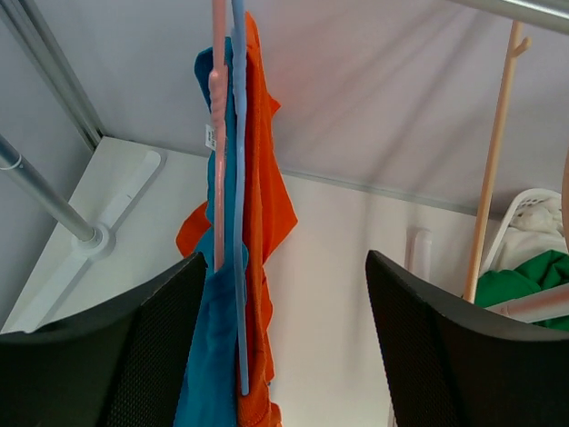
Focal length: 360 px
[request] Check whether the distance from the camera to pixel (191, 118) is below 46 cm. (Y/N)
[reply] N.
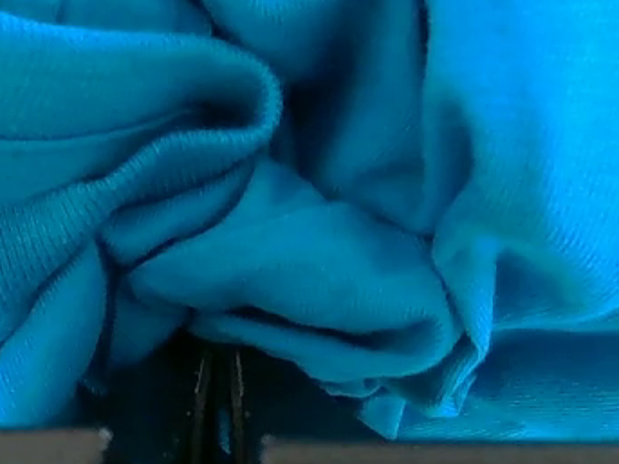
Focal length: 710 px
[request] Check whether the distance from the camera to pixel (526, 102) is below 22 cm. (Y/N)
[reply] Y.
